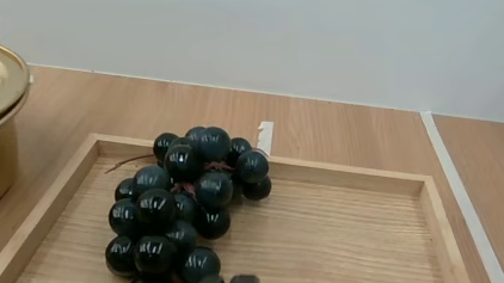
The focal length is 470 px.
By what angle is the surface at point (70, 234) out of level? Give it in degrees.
Around 1 degree.
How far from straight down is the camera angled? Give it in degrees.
Around 58 degrees.
